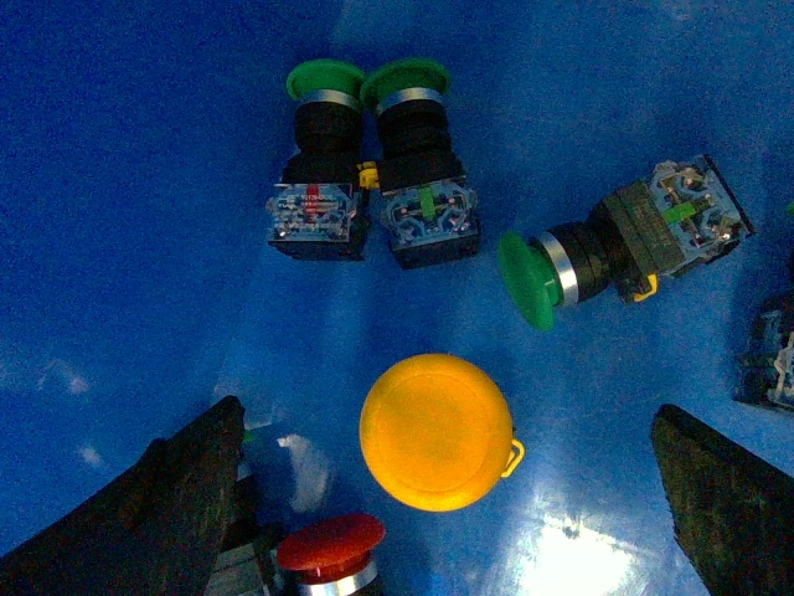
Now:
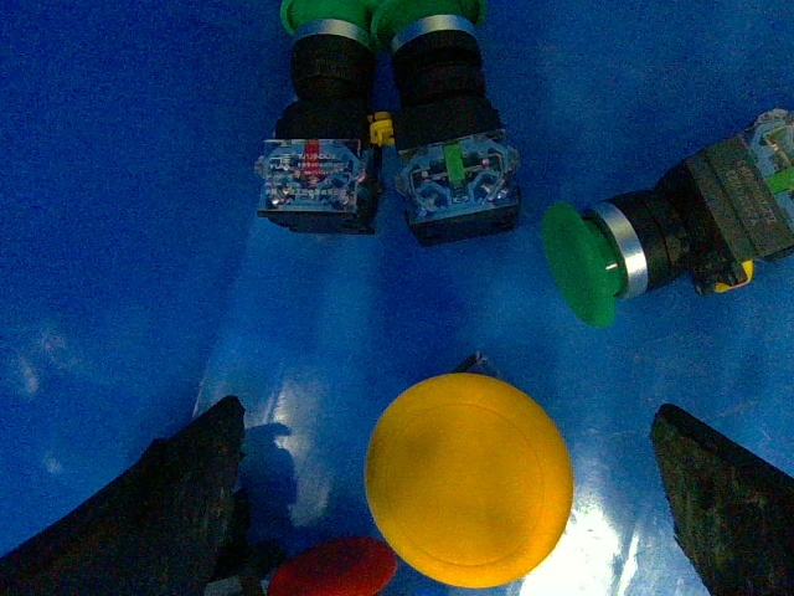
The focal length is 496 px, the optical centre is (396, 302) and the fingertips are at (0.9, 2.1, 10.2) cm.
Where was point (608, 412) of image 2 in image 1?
[557, 402]
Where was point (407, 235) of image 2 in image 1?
[390, 260]
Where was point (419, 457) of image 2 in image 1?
[400, 414]
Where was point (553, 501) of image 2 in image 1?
[498, 445]
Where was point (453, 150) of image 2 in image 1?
[426, 192]
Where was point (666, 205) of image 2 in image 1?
[590, 233]
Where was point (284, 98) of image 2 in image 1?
[288, 149]
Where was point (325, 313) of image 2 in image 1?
[322, 327]
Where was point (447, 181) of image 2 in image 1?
[421, 216]
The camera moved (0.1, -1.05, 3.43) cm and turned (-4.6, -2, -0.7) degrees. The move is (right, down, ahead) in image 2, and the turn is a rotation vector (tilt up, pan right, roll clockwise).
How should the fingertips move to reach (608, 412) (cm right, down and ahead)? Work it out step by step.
Same point in image 1: (557, 402)
Lens distortion: small
Without the rotation = (557, 402) rotated by (4.6, 2, 0.7) degrees = (573, 364)
Shift in y = 364 - 412 = -48 px
Pixels from centre = 364 - 302 = 62 px
Depth = (focal length * move down - pixels from centre * move ahead) / shift = (496 * (-1.05) - 62 * 3.43) / (-48) = (-520.8 - 212.66) / (-48) = -733.46 / (-48) = 15.3 cm
Right of the camera = (x - centre x) * depth / focal length = (608 - 396) * 15.3 / 496 = 6.5 cm
Down from the camera = (y - centre y) * depth / focal length = (412 - 302) * 15.3 / 496 = 3.4 cm
Offset = (right, down, depth) - fingertips = (6.5, 3.4, 15.3) - (0.9, 2.1, 10.2) = (5.6, 1.3, 5.1) cm
Is that point where the fingertips would close? no
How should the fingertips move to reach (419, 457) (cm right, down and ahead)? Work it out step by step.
Same point in image 1: (400, 414)
Lens distortion: small
Without the rotation = (400, 414) rotated by (4.6, 2, 0.7) degrees = (416, 373)
Shift in y = 373 - 457 = -84 px
Pixels from centre = 373 - 302 = 71 px
Depth = (focal length * move down - pixels from centre * move ahead) / shift = (496 * (-1.05) - 71 * 3.43) / (-84) = (-520.8 - 243.53) / (-84) = -764.33 / (-84) = 9.1 cm
Right of the camera = (x - centre x) * depth / focal length = (419 - 396) * 9.1 / 496 = 0.4 cm
Down from the camera = (y - centre y) * depth / focal length = (457 - 302) * 9.1 / 496 = 2.8 cm
Offset = (right, down, depth) - fingertips = (0.4, 2.8, 9.1) - (0.9, 2.1, 10.2) = (-0.5, 0.7, -1.1) cm
Is that point where the fingertips would close? yes
